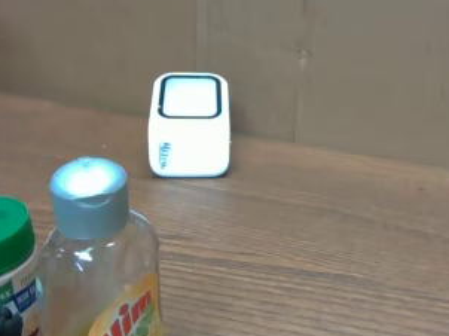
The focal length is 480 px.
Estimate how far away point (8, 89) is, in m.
0.787
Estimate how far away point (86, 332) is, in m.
0.217
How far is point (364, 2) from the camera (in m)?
0.565
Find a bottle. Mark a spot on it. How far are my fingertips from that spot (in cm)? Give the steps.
Where the fingertips would meet: at (274, 335), depth ~ 9.5 cm
Bottle: at (98, 295), depth ~ 21.3 cm
Ahead = object depth - fingertip depth = 21.3 - 9.5 = 11.8 cm
Right of the fingertips ~ -7.8 cm
Down from the fingertips ~ 2.6 cm
Total distance = sqrt(ahead**2 + right**2 + down**2) = sqrt(11.8**2 + (-7.8)**2 + 2.6**2) = 14.4 cm
